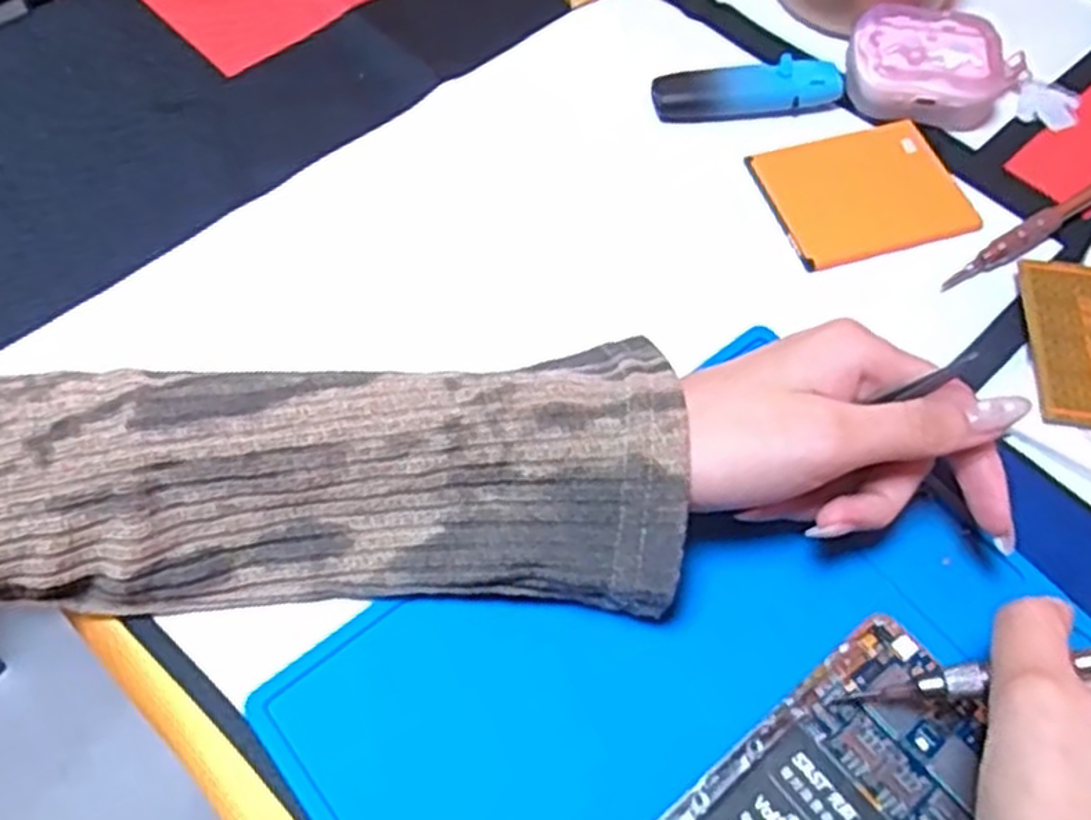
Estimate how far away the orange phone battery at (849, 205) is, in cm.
39.6
